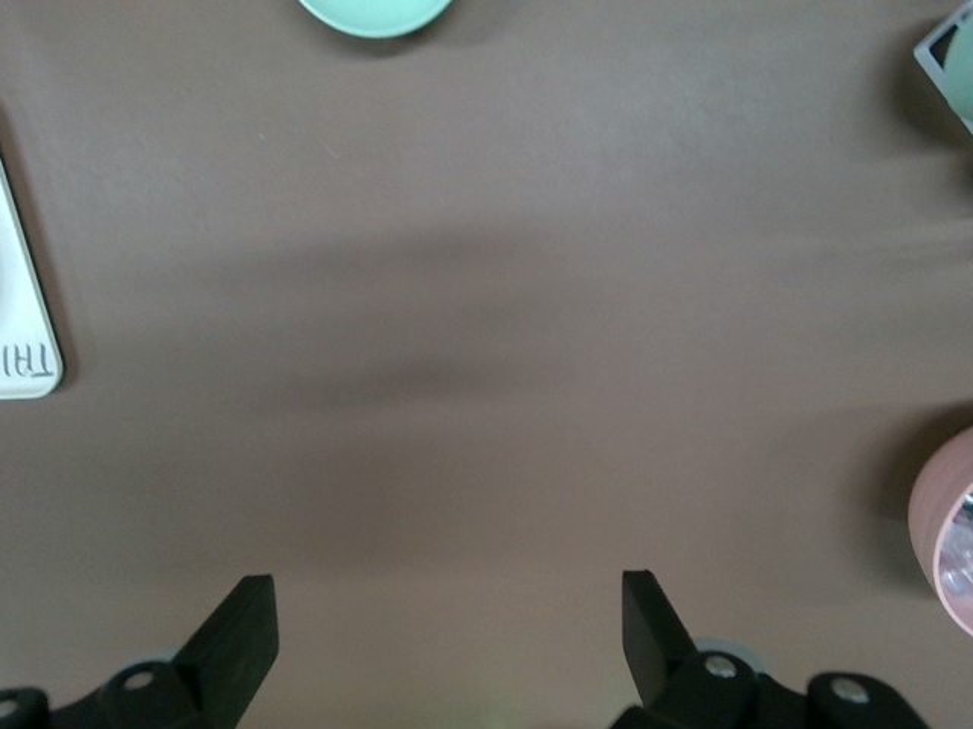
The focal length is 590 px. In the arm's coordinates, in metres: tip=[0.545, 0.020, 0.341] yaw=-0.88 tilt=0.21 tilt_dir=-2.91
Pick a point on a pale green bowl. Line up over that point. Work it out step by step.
Pale green bowl: pixel (400, 23)
Spot straight below the gripper: (511, 315)
Gap right in the image ≈ -0.074 m
Gap up in the image ≈ 0.210 m
Image right, in the arm's axes = (cos(yaw), sin(yaw)) = (cos(-0.88), sin(-0.88)) = (0.637, -0.771)
Image up, in the arm's axes = (-sin(yaw), cos(yaw)) = (0.771, 0.637)
Move = gap right × image right + gap up × image up = -0.074 × (0.637, -0.771) + 0.210 × (0.771, 0.637) = (0.115, 0.191) m
New position = tip + move = (0.545, 0.020) + (0.115, 0.191) = (0.660, 0.211) m
Length of the move = √(0.115² + 0.191²) = 0.223 m
Lined up before the move (within 0.02 m)? 0.223 ≥ 0.02, so no
